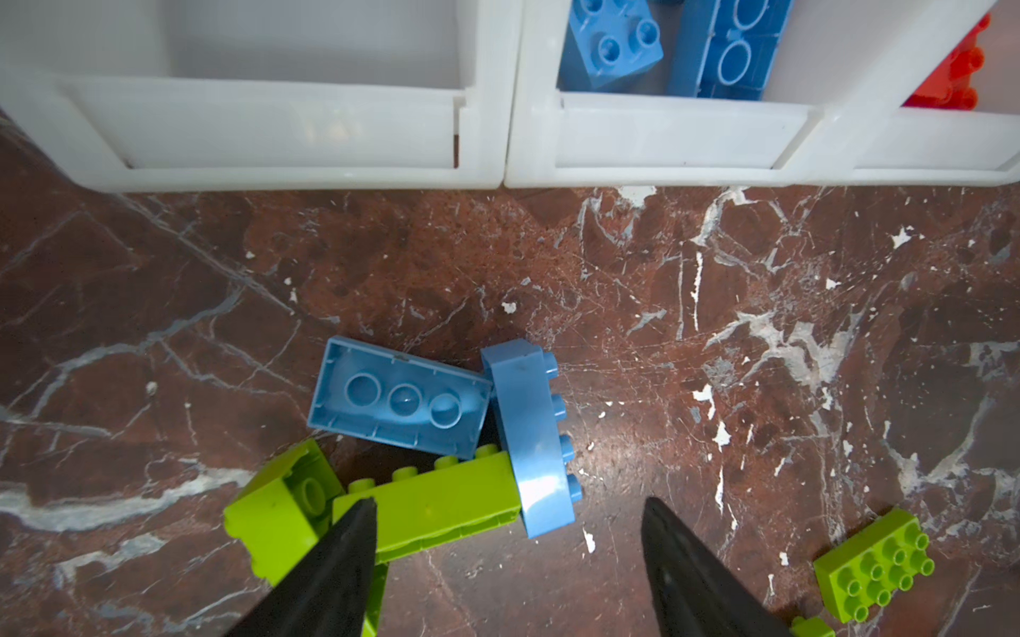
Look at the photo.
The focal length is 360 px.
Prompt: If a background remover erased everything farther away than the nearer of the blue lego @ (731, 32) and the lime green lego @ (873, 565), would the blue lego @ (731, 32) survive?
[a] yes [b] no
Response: a

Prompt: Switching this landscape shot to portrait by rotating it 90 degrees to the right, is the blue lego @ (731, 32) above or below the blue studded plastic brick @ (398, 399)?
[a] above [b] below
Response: b

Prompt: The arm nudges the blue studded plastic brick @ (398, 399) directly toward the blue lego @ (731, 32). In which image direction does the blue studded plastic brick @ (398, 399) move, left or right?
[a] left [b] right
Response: b

